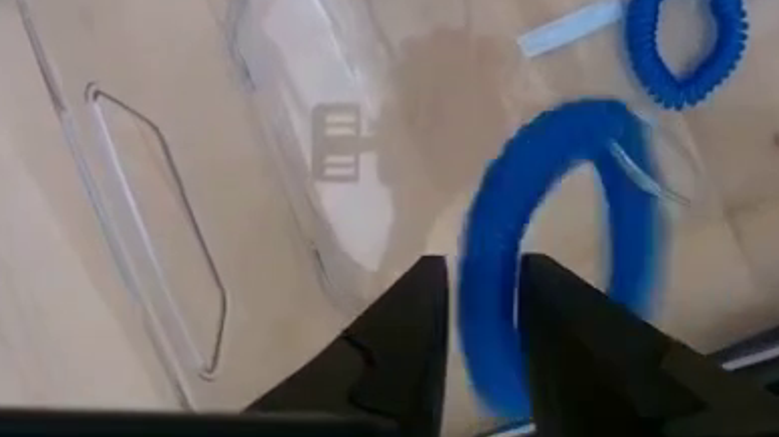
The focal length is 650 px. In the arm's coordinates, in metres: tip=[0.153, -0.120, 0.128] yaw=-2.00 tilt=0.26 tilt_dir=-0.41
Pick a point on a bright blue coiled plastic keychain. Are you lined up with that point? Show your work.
Bright blue coiled plastic keychain: pixel (564, 240)
Spot straight below the gripper: (436, 191)
Offset right in the picture: about 0.049 m
Offset up in the picture: about -0.019 m
Picture right, in the arm's axes = (cos(yaw), sin(yaw)) = (cos(-2.00), sin(-2.00)) = (-0.416, -0.909)
Picture up, in the arm's axes = (-sin(yaw), cos(yaw)) = (0.909, -0.416)
Move = offset right * picture right + offset up * picture up = 0.049 * (-0.416, -0.909) + (-0.019) * (0.909, -0.416) = (-0.038, -0.037) m
New position = tip + move = (0.153, -0.120) + (-0.038, -0.037) = (0.115, -0.157) m
Length of the move = sqrt((-0.038)^2 + (-0.037)^2) = 0.053 m
Lined up (within 0.02 m)? 0.053 >= 0.02, so no
